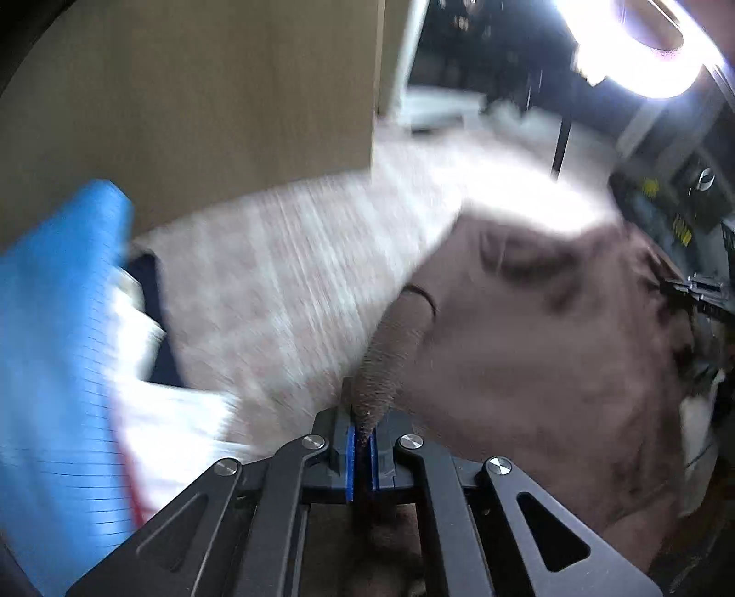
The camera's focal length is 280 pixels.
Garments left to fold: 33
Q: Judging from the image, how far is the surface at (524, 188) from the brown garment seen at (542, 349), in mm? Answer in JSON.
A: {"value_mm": 229}
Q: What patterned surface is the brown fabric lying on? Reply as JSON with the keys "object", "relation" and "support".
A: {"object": "brown fabric", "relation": "on", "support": "checked cloth"}
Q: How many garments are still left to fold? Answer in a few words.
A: 33 garments
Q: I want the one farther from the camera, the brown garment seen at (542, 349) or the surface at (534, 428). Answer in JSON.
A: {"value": "brown garment seen at (542, 349)"}
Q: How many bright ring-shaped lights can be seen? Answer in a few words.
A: One ring-shaped light.
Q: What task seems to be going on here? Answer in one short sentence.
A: The gripper seems to be handling a brown garment, perhaps to fold or straighten it.
